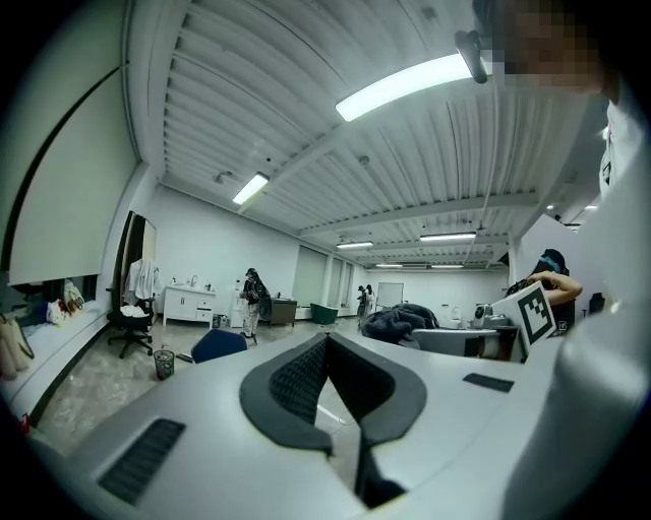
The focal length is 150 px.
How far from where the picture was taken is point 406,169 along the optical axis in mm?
1770

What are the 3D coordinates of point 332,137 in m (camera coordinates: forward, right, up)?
(1.359, 0.067, 1.274)

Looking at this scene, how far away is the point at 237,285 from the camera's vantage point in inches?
131.07

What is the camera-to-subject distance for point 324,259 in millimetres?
6030

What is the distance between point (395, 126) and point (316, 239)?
168.16 inches

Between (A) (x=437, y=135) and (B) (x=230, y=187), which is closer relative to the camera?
(A) (x=437, y=135)

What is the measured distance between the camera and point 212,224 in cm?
312.0

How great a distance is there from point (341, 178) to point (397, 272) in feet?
18.527

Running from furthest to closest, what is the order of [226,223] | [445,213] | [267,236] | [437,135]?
[267,236] > [226,223] > [445,213] > [437,135]

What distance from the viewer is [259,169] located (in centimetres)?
215.6

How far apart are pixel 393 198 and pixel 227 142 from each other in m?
2.754

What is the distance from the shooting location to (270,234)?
429.6 cm

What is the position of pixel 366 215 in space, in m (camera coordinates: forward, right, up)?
(3.223, 0.894, 0.947)

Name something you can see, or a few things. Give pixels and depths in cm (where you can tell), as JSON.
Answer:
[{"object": "chair", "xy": [218, 345], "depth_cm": 91.7}, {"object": "cloth", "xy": [398, 319]}]

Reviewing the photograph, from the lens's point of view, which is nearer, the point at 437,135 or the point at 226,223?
the point at 437,135

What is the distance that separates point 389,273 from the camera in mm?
6691

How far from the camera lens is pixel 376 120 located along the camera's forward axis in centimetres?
105.7

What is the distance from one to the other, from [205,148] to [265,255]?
2.965 m
